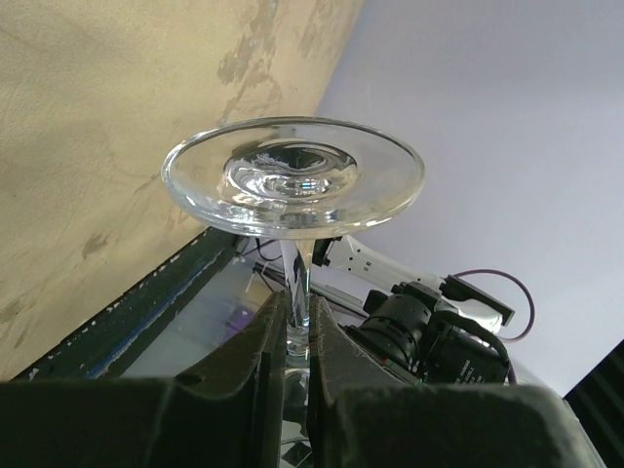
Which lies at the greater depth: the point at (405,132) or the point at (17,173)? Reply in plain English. The point at (405,132) is deeper.
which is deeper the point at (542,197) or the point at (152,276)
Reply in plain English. My answer is the point at (542,197).
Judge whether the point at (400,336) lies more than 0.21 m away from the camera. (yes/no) Yes
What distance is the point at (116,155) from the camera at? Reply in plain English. It's about 0.206 m away.
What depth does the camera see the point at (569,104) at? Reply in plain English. Depth: 0.782 m.
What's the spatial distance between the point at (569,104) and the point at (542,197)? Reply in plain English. It's about 0.200 m.
